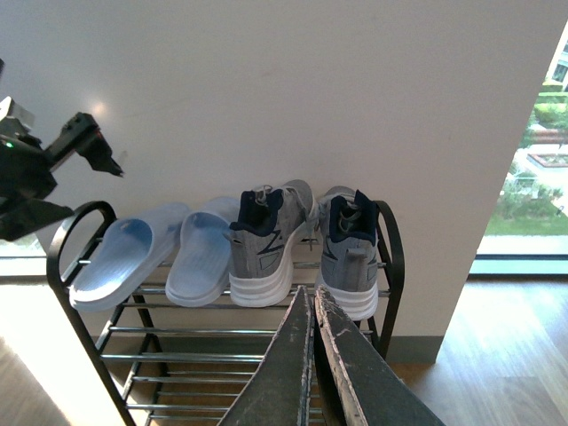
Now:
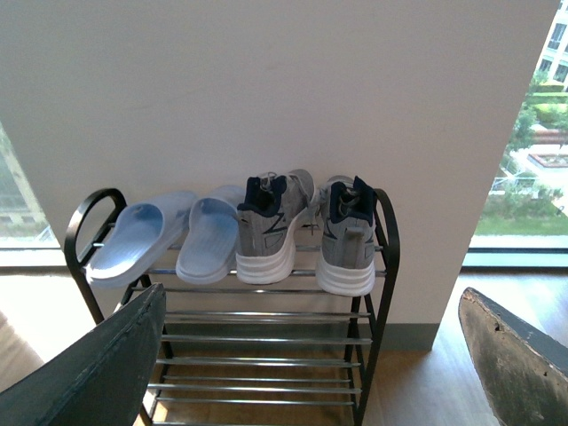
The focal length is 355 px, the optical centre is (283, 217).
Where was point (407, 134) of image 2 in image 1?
[411, 143]
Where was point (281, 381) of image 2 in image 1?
hidden
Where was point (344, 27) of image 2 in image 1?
[344, 30]
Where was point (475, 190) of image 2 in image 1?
[482, 198]
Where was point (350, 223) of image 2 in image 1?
[351, 243]
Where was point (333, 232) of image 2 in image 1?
[333, 251]
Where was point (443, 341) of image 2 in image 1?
[447, 352]
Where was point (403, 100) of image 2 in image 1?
[406, 107]
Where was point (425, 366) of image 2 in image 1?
[429, 379]
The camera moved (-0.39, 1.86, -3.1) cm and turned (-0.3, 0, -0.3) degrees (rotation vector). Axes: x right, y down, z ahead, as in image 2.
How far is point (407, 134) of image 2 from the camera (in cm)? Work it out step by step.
Match in image 1: (411, 143)
Lens distortion: small
Corrected for the turn = (411, 143) rotated by (0.3, 0, 0.3) degrees = (412, 142)
Shift in y = 142 - 134 = 8 px, too small to triangulate
Estimated depth ~ 59.2 cm
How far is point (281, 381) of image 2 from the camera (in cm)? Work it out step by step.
Match in image 1: hidden, so can't triangulate
Estimated depth ~ 89.9 cm
